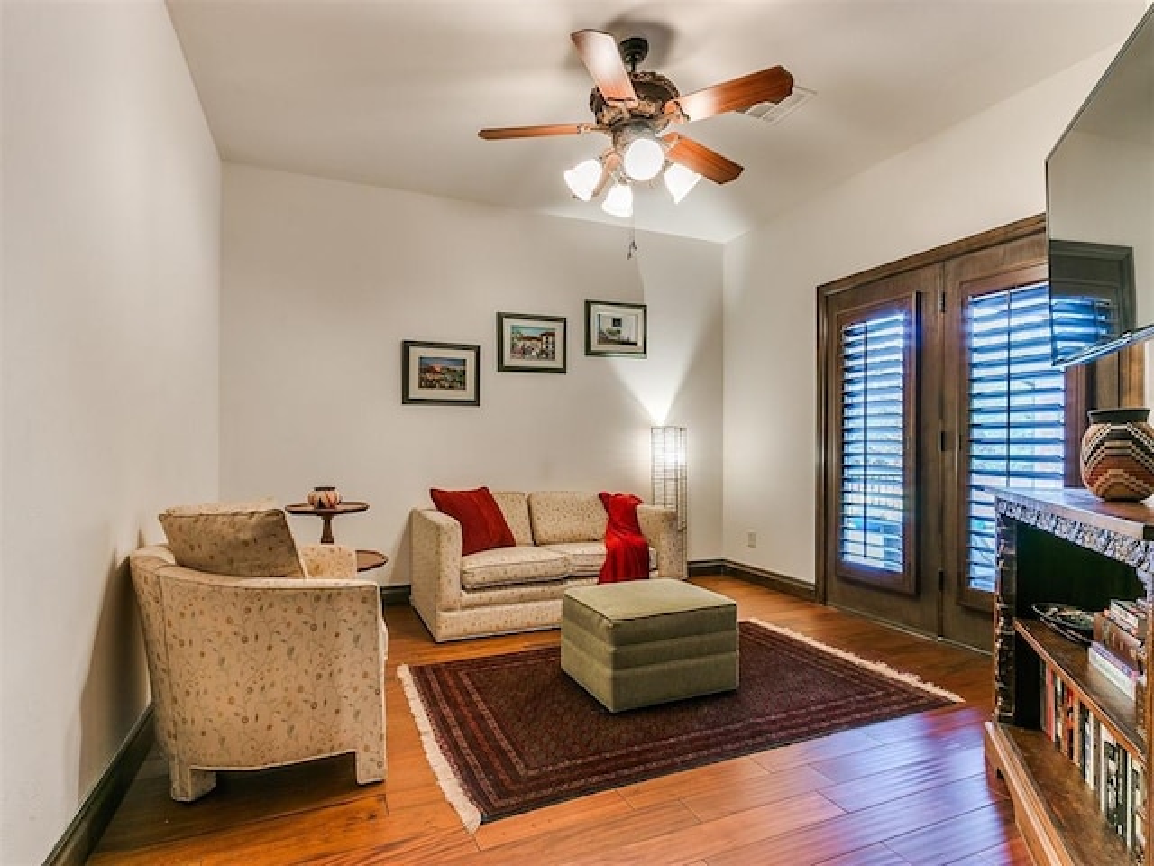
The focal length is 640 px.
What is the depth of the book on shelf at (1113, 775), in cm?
152.5
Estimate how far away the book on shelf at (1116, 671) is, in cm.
157.9
